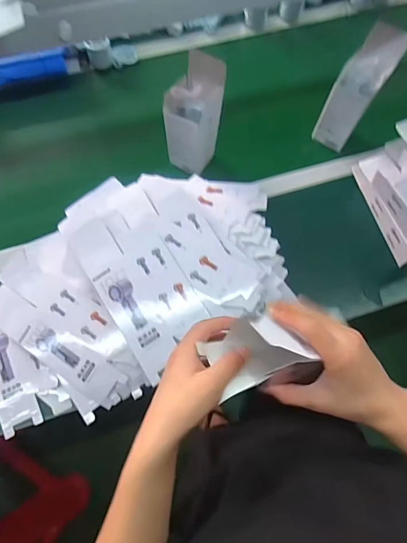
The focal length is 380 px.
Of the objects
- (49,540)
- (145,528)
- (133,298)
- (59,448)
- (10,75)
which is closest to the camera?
(145,528)

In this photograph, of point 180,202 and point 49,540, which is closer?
point 180,202

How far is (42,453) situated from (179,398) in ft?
3.630

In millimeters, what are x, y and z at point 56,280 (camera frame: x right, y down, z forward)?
(-265, 17, 678)

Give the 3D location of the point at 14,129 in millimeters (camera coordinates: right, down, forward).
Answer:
(-457, -344, 914)

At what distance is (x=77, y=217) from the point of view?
0.672 meters

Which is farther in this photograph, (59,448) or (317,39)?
(59,448)

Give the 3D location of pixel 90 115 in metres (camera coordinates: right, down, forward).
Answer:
(-0.284, -0.390, 0.948)

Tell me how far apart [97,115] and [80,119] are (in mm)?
42

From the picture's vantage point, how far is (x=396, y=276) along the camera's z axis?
76.5 cm

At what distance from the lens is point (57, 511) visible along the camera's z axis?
1.108 metres

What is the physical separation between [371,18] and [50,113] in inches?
31.49

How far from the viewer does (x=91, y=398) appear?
25.55 inches

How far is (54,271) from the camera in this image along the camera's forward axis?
0.682 metres

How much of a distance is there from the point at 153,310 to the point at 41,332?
8.49 inches

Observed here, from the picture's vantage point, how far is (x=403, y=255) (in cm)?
74.4

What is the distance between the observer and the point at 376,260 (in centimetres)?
80.3

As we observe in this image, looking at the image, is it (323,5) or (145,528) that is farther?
(323,5)

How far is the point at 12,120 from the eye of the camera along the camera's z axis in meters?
0.903

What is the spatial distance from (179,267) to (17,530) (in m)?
0.950

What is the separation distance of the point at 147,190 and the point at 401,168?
19.72 inches

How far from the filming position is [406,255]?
2.426 feet

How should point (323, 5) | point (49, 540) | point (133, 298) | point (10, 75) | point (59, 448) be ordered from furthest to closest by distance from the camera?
point (59, 448) → point (49, 540) → point (323, 5) → point (10, 75) → point (133, 298)
